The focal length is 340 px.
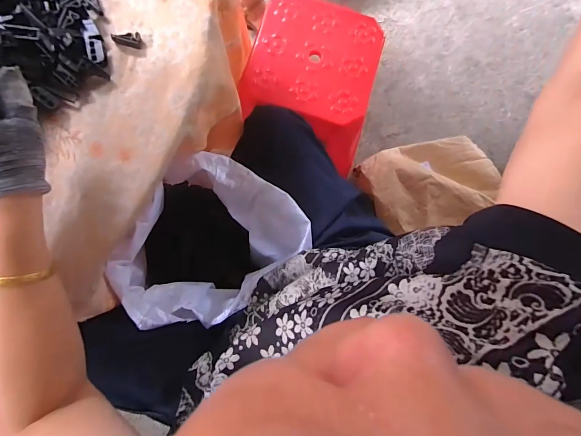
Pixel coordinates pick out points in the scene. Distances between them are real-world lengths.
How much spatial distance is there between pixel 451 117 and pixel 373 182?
0.418 m

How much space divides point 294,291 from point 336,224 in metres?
0.166

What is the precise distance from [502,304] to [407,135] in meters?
1.074

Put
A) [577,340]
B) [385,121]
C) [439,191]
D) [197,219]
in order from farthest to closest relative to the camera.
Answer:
[385,121], [439,191], [197,219], [577,340]

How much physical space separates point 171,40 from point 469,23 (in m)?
1.250

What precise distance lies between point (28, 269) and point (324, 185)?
1.356ft

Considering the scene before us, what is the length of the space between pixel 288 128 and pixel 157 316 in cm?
35.5

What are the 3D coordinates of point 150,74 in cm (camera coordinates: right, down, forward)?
(-15.6, -16.0, 38.2)

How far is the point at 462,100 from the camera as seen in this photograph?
1187mm

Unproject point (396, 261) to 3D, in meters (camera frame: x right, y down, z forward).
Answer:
(0.101, 0.041, 0.327)

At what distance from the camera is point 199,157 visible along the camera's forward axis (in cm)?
54.6

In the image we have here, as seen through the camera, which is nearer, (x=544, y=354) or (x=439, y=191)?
(x=544, y=354)

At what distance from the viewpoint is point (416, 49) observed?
121.7 cm

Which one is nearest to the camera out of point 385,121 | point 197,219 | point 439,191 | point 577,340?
point 577,340

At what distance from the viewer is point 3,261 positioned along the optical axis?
0.288 meters

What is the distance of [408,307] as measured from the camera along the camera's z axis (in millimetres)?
248

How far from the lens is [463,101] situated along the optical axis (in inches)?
46.71

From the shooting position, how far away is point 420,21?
4.024ft

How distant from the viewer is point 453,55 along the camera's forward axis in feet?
3.975

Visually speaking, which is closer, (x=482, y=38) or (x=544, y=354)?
(x=544, y=354)

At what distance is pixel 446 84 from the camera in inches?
47.28

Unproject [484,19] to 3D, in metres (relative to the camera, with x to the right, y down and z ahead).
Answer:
(0.700, -0.716, 1.234)

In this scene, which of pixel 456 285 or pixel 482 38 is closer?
pixel 456 285
